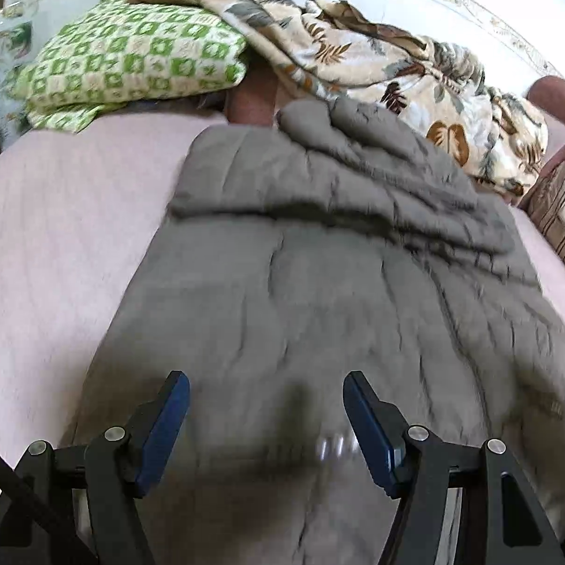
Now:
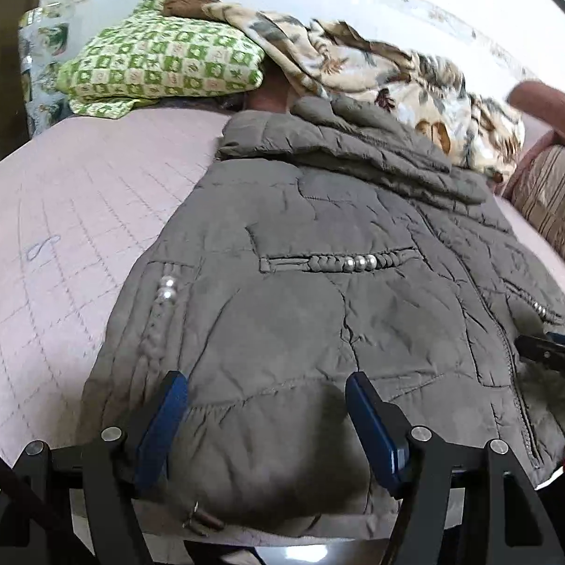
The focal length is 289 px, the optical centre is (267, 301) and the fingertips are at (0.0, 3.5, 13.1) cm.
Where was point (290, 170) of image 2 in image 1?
[264, 233]
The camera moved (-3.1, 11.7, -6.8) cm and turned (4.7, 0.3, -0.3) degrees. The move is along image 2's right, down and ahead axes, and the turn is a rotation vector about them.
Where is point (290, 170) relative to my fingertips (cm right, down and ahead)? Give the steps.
Match in image 1: (264, 233)
Lens distortion: too large to triangulate
Depth ~ 30.0 cm
Right of the camera ~ 2.6 cm
Down from the camera ~ -14.7 cm
Offset = (right, down, depth) - fingertips = (2.6, -14.7, 30.0) - (0.0, 3.5, 13.1) = (2.6, -18.2, 16.9) cm
Would closing now pinch that exact spot? no
